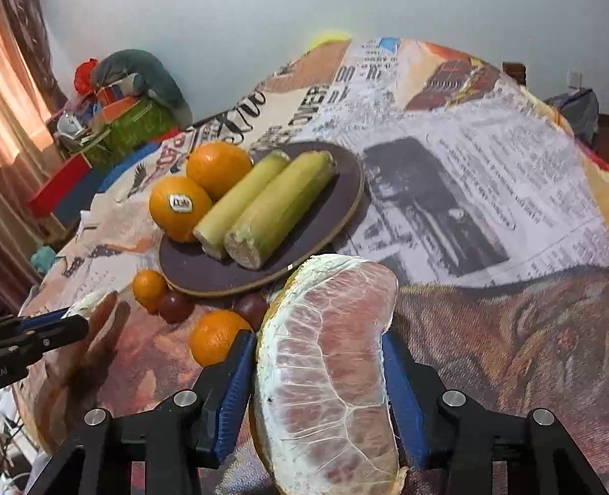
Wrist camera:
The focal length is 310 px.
Find how much deeper the spot at (x=441, y=24) is than the spot at (x=549, y=314) in this image.
Around 91.3 cm, I think.

Range to the spot at (x=63, y=156)?
Around 144.6 cm.

Estimate the extra distance from the camera to the spot at (x=406, y=2) compared with the spot at (x=223, y=391).
Something like 94.4 cm.

What's the range from the camera to the spot at (x=312, y=166)?
It's roughly 25.0 cm from the lens.

What distance separates the spot at (x=318, y=233) from the camera?
It's roughly 21.8 cm from the lens.

